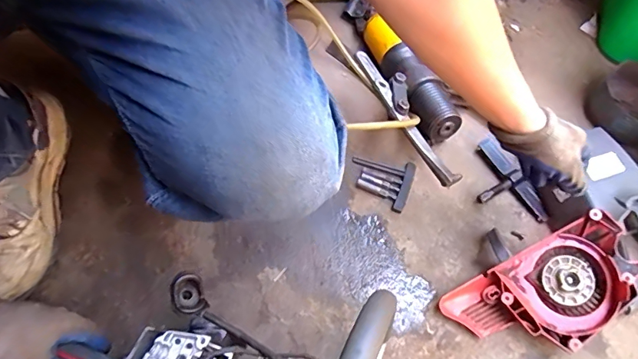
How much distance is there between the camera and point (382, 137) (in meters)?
0.668

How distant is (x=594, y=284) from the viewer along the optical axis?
20.24 inches

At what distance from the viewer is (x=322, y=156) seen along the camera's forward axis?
29.3cm

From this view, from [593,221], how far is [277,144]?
0.458 metres

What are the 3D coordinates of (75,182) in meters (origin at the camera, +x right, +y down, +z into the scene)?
(-0.322, 0.004, 0.596)

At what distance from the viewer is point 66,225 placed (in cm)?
57.3

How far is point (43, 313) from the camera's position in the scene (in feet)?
1.376

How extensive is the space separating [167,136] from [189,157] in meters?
0.022

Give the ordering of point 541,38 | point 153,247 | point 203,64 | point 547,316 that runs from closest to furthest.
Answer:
point 203,64, point 547,316, point 153,247, point 541,38

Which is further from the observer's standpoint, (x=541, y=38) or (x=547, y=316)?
(x=541, y=38)

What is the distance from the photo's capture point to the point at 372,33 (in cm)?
69.8

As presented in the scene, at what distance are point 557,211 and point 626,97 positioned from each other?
291 mm

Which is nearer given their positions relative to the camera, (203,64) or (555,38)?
(203,64)

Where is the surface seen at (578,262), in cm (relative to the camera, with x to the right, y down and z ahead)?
(32.8, 10.5, 52.4)

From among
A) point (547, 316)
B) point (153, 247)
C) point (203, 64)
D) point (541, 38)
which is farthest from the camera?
point (541, 38)

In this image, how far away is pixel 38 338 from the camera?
1.335ft

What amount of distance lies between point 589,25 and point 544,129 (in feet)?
1.839

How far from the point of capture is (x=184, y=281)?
0.424 m

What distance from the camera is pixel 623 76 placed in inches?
28.10

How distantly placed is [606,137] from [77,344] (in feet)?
2.252

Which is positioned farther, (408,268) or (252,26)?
(408,268)

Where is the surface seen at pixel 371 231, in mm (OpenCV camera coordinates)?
(75, 72, 598)

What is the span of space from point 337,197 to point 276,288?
5.98 inches
